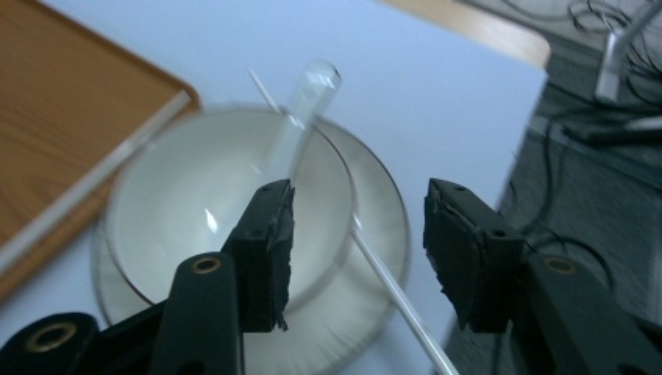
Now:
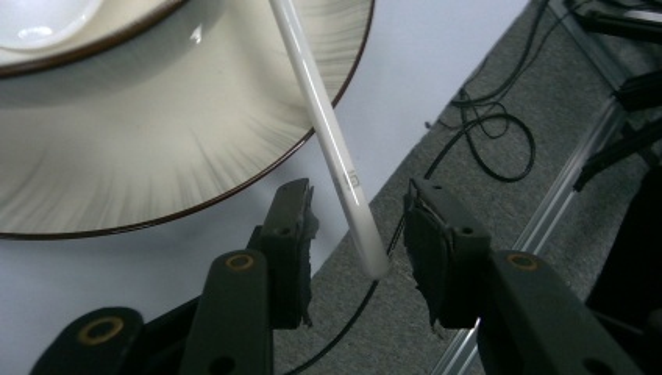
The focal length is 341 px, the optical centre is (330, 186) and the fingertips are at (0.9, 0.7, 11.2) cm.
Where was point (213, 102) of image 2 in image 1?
[331, 300]
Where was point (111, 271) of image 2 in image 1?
out of view
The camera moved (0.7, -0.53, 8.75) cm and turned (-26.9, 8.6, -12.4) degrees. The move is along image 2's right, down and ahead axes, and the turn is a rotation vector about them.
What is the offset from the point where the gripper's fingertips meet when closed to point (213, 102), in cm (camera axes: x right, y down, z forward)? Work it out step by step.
In image 1: (331, 300)
Lens distortion: small
With the camera's turn undone = (331, 300) rotated by (26.9, -8.6, 12.4) degrees = (273, 129)
Shift in x = 273 - 213 = 60 px
Pixels from centre = 273 - 330 = -57 px
Depth = (focal length * move right - pixels from centre * move ahead) / shift = (341 * 0.7 - (-57) * 8.75) / 60 = (238.7 - (-498.75)) / 60 = 737.45 / 60 = 12.3 cm
Right of the camera = (x - centre x) * depth / focal length = (213 - 330) * 12.3 / 341 = -4.2 cm
Down from the camera = (y - centre y) * depth / focal length = (102 - 186) * 12.3 / 341 = -3.0 cm
From the fingertips = (right, down, depth) - fingertips = (-4.2, -3.0, 12.3) - (0.9, 0.7, 11.2) = (-5.1, -3.7, 1.1) cm
Between the fingers? no
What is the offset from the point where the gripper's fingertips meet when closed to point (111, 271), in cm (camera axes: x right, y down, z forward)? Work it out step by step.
In image 1: out of view, so can't triangulate
Estimated depth ~ 12.0 cm
Right of the camera = (x - centre x) * depth / focal length = (111 - 330) * 12.0 / 341 = -7.7 cm
Down from the camera = (y - centre y) * depth / focal length = (271 - 186) * 12.0 / 341 = 3.0 cm
From the fingertips = (right, down, depth) - fingertips = (-7.7, 3.0, 12.0) - (0.9, 0.7, 11.2) = (-8.6, 2.3, 0.8) cm
Between the fingers? no
